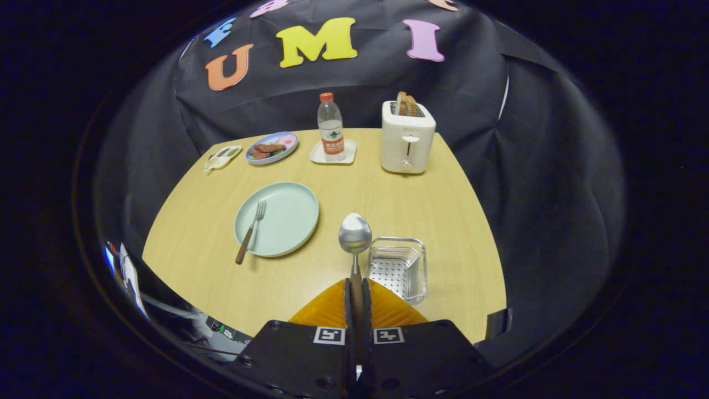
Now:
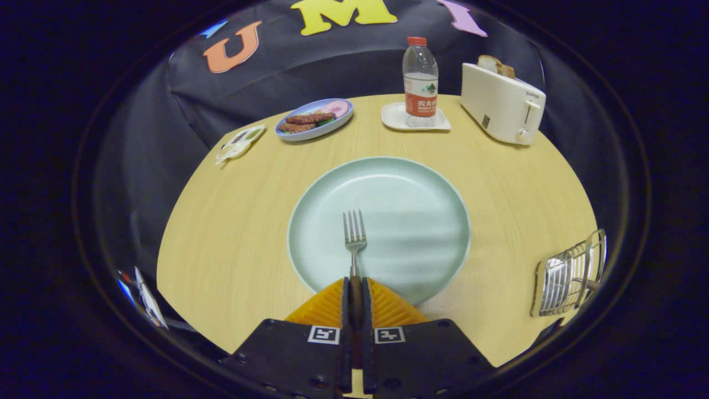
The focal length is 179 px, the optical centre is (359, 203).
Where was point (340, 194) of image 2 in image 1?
[265, 202]
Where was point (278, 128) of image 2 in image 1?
[248, 152]
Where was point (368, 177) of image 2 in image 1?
[281, 193]
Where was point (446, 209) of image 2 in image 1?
[312, 215]
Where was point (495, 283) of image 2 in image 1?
[331, 263]
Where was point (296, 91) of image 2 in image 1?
[270, 118]
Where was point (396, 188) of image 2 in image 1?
[293, 201]
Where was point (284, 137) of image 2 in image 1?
[250, 160]
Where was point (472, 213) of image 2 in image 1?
[331, 219]
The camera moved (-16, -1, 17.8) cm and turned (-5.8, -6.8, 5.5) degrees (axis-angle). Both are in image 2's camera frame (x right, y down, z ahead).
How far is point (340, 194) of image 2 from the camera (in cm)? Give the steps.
Match in image 1: (265, 202)
Lens distortion: too large to triangulate
Depth by eye ≈ 24.5 cm
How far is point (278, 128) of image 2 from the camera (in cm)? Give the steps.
Match in image 1: (248, 152)
Lens distortion: too large to triangulate
Depth by eye ≈ 38.7 cm
